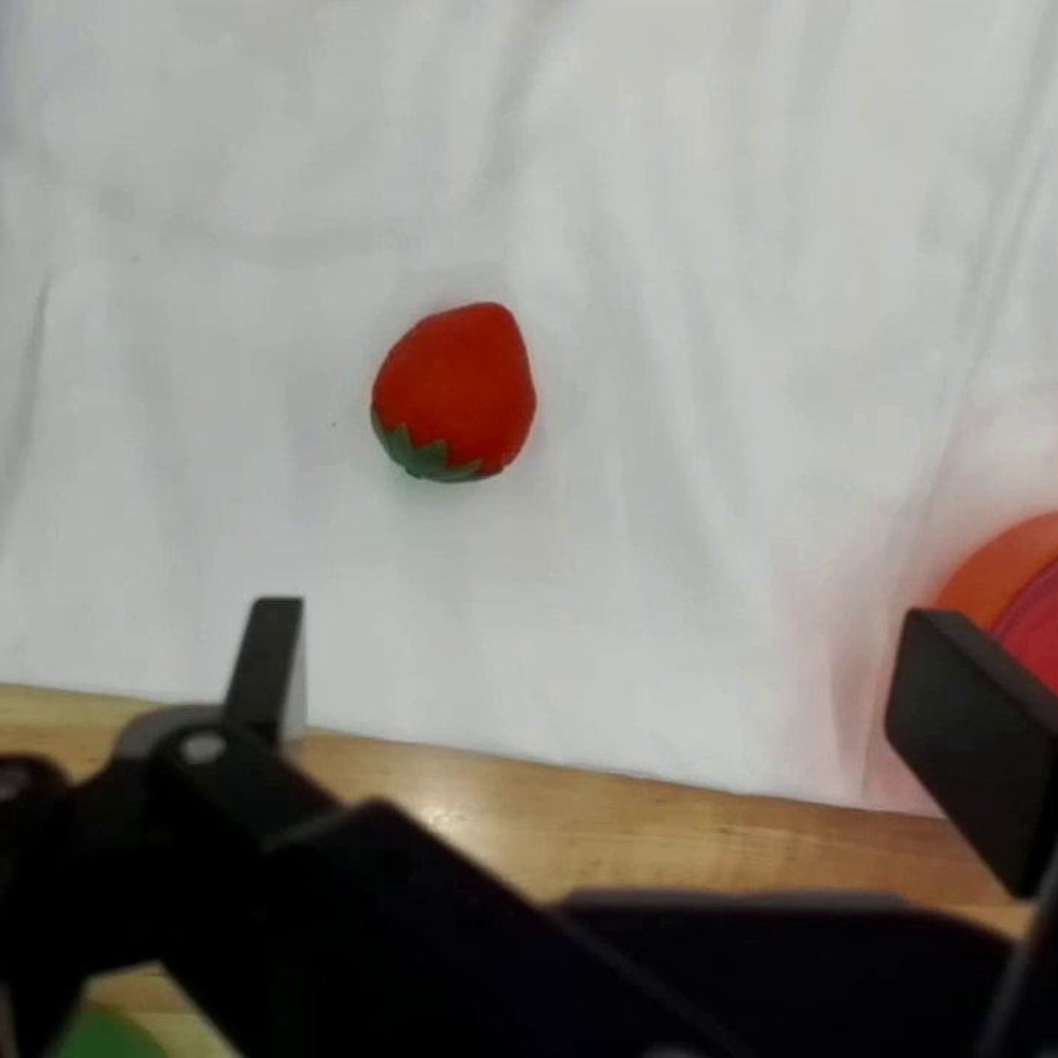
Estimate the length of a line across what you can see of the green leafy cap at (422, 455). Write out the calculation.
True size ≈ 3.0 cm
Endpoints: (376, 436), (475, 478)
Apparent size = √((475 - 376)² + (478 - 436)²) = 108 px
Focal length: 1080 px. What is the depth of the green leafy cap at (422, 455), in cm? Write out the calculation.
Distance = focal length · true size / apparent size = 1080 · 3.0 / 108 = 30.0 cm
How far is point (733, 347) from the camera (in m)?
0.318
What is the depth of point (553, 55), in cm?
30.0
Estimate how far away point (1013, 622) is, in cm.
33.5
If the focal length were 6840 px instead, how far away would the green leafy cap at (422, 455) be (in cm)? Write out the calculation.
Distance = focal length · true size / apparent size = 6840 · 3.0 / 108 = 190.0 cm
